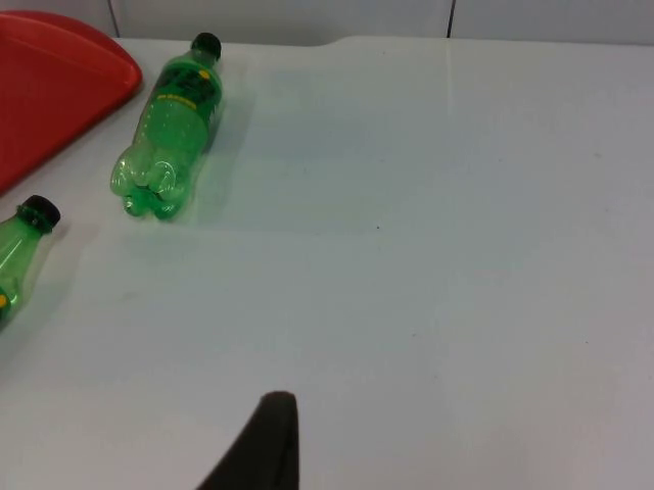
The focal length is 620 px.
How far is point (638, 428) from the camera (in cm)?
40.7
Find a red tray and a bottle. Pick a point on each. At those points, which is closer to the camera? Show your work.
Red tray: at (66, 76), depth ≈ 66.9 cm
Bottle: at (153, 170), depth ≈ 50.6 cm
Depths: 50.6 < 66.9
Answer: bottle
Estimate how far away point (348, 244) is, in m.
0.514
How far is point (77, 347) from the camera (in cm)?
45.3
